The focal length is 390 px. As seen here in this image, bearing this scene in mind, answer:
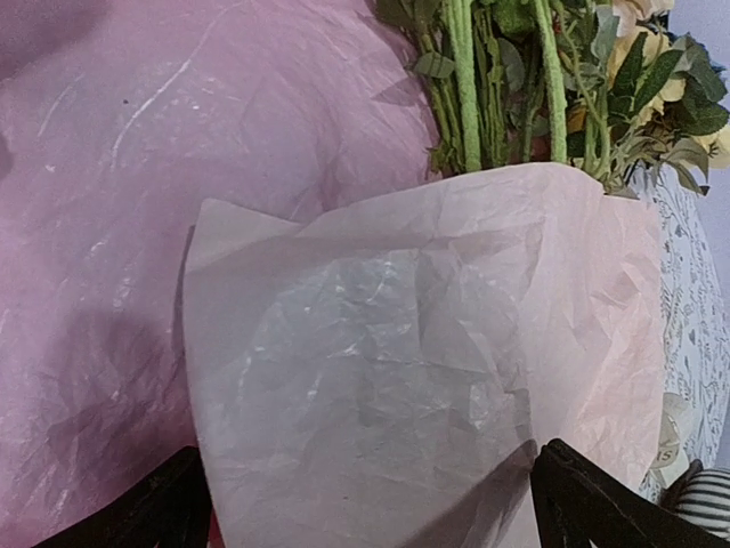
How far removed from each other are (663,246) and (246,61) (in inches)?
14.71

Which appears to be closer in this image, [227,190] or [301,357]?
[301,357]

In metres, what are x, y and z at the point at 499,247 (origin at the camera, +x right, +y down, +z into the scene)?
(0.036, -0.007, 0.101)

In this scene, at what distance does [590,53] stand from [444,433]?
176mm

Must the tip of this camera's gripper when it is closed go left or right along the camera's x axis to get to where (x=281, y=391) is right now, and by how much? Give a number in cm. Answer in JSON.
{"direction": "left", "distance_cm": 2.0}

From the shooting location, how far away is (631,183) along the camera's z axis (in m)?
0.276

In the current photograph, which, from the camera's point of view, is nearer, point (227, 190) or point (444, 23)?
point (227, 190)

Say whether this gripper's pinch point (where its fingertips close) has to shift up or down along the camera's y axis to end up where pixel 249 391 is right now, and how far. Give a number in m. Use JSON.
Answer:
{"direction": "up", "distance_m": 0.026}

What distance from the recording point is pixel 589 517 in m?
0.065

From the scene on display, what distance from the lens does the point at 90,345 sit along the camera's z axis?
0.298 feet

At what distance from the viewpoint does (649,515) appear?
0.164 feet

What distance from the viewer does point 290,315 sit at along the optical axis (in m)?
0.086

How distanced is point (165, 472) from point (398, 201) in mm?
96

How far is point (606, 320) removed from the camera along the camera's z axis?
0.525 feet

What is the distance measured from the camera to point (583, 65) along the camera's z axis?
0.149 metres

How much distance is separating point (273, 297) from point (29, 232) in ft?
0.268

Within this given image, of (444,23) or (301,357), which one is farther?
(444,23)

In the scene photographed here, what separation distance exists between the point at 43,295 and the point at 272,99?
10.0 cm

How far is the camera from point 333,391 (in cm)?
8.6

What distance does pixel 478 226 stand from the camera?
0.347 ft

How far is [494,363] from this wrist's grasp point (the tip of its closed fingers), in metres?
0.043

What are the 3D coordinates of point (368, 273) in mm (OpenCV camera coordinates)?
(0, 0, 93)

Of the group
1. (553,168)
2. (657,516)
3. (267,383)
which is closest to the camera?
(657,516)

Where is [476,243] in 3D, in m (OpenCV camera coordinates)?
(0.029, -0.007, 0.101)

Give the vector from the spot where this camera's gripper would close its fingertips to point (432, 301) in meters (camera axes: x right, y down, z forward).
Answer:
(0.015, -0.045, 0.001)

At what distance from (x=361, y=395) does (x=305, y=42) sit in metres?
0.136

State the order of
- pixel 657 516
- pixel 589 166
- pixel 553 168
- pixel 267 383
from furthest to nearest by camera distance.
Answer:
pixel 589 166 → pixel 553 168 → pixel 267 383 → pixel 657 516
